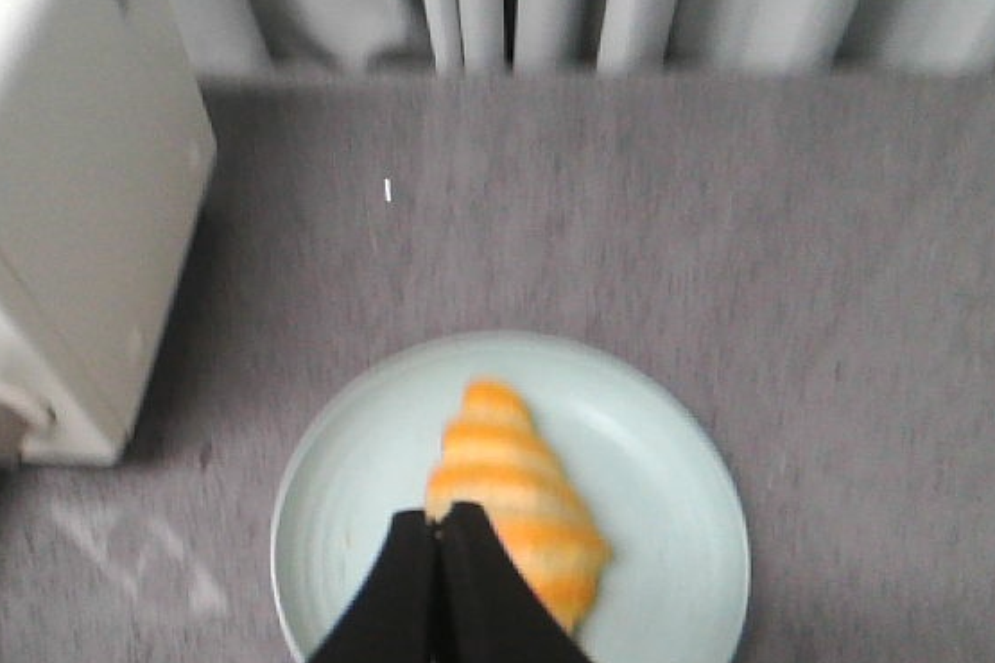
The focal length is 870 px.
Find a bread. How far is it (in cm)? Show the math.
Location: (499, 464)
Opposite edges: (445, 430), (604, 564)
Span in pixels = √((604 - 445)² + (564 - 430)²) = 208 px
Physical span ≈ 9.0 cm
Distance = focal length · physical span / span in pixels = 870 · 9.0 / 208 = 37.6 cm
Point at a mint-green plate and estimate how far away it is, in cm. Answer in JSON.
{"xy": [662, 629], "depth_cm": 37.6}
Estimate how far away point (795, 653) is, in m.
0.373
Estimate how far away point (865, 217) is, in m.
0.502
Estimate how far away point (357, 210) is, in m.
0.517
